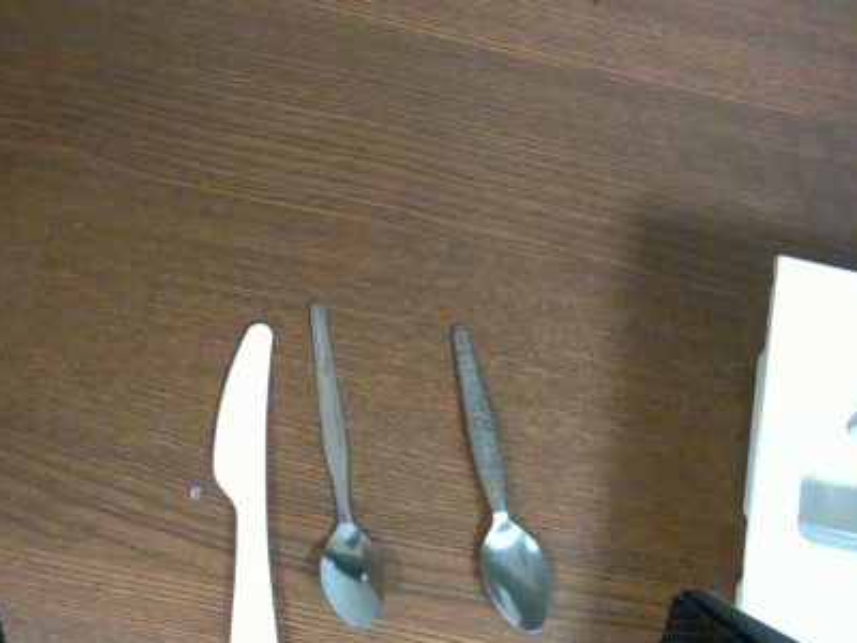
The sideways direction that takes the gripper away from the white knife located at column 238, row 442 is right.
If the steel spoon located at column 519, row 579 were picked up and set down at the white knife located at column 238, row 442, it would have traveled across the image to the left.
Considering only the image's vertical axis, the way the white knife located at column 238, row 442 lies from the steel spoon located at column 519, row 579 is up.
